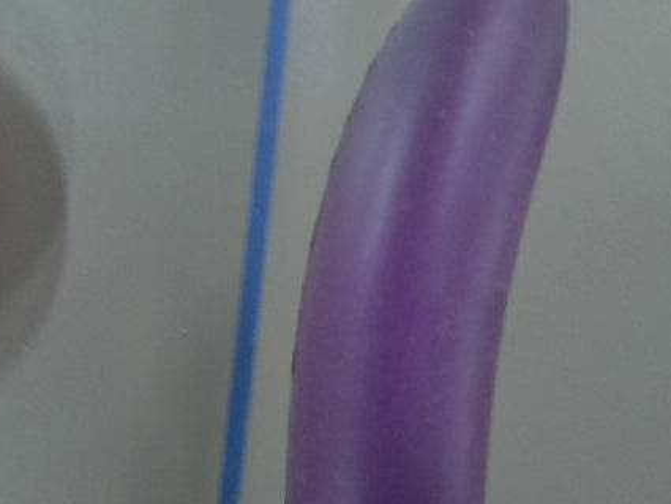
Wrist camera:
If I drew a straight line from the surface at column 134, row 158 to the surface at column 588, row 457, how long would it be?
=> 254 millimetres
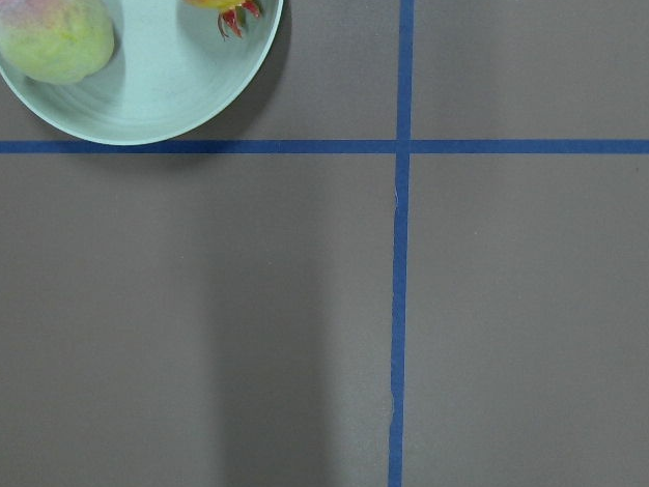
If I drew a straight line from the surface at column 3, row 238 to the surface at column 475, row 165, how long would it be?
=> 375 millimetres
